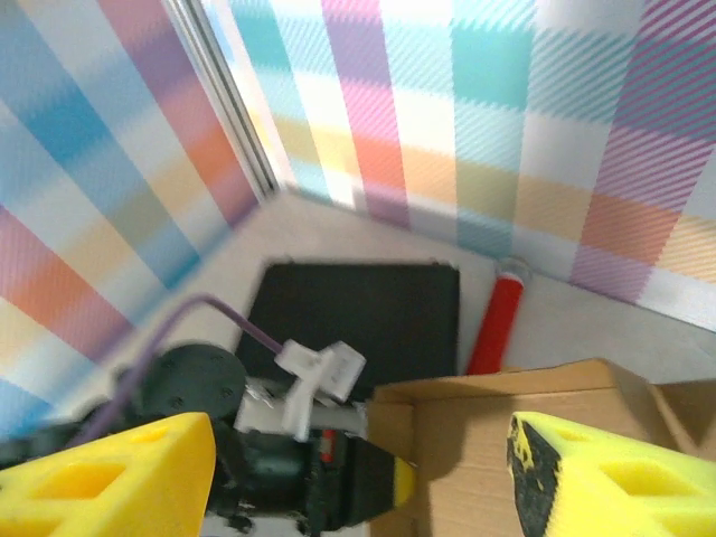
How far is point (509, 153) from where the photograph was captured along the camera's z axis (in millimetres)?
538

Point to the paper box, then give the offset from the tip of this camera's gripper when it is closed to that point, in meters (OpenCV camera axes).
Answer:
[492, 448], offset (0.096, 0.089, 0.211)

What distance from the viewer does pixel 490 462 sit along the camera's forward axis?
303 millimetres

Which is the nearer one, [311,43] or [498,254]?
[311,43]

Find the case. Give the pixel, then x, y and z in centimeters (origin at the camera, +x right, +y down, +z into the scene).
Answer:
(358,319), at (0.7, 6.5, 57.9)

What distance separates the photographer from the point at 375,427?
0.349 metres

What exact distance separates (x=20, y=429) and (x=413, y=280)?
2.174 ft

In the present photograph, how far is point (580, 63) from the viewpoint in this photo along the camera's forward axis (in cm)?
41.7

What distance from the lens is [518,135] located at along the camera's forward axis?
51.2 centimetres

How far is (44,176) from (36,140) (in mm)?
48

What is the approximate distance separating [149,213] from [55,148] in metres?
0.174

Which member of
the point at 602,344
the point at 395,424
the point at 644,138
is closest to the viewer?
the point at 395,424

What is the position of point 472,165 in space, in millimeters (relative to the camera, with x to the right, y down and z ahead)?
(160, -140, 586)

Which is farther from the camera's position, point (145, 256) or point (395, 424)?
point (145, 256)

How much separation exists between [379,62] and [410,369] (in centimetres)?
38.5

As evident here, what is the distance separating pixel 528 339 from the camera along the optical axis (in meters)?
0.583

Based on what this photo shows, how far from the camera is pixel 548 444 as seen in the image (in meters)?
0.075

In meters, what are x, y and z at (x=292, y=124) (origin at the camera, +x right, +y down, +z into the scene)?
(-0.104, -0.251, 0.758)

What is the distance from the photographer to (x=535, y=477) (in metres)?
0.081
